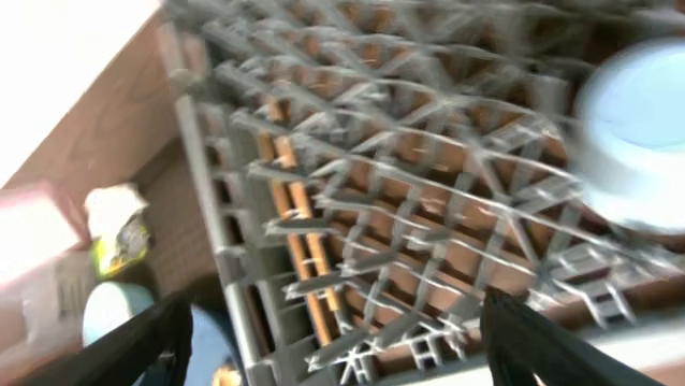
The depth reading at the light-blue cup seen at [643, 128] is one hundred forty millimetres.
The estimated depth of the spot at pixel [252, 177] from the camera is three hundred fifty-nine millimetres.
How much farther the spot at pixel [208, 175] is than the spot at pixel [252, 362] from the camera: forty-five millimetres.
